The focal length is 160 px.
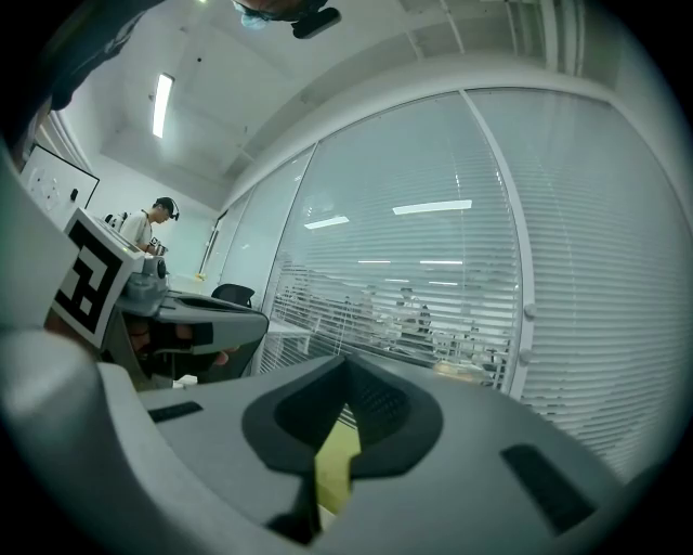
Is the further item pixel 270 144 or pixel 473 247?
pixel 270 144

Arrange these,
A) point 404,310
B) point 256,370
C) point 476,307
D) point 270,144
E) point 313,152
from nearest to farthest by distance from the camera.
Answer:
point 476,307, point 404,310, point 256,370, point 313,152, point 270,144

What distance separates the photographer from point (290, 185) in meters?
1.071

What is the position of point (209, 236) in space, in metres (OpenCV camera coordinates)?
(-2.734, -0.753, 2.624)

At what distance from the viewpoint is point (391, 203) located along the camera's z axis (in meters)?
0.568

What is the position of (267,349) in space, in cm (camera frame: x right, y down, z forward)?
(-41.9, 39.3, 76.6)

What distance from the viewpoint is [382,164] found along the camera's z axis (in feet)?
2.116

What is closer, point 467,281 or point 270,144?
point 467,281

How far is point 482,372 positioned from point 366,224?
59.0cm

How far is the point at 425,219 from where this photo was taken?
482 millimetres

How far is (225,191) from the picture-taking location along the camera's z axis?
274.7 centimetres

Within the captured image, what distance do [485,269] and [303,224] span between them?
2.631ft

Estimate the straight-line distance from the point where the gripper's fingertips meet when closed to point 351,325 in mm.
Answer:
448

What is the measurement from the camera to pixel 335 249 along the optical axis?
0.661 m

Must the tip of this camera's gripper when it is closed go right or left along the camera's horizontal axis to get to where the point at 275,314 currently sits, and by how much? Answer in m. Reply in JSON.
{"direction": "left", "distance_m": 0.360}

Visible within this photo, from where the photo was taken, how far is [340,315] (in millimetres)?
571

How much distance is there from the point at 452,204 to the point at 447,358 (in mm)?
451

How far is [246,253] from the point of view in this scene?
3.847ft

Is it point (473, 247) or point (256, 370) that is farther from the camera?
point (256, 370)

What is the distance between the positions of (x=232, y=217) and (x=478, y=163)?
99.82 inches

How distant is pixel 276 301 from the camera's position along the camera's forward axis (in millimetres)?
796

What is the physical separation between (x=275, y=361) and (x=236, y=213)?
197.7cm

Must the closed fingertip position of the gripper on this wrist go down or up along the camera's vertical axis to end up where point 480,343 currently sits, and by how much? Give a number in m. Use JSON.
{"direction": "down", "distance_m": 0.115}

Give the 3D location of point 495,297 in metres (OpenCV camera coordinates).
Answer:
(0.369, 0.057, 0.324)

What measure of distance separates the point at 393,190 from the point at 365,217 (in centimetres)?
15.3

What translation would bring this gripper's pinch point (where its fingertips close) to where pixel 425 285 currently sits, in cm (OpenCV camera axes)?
(22.7, -2.3, 33.1)

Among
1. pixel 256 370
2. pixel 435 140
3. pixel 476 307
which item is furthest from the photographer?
pixel 256 370
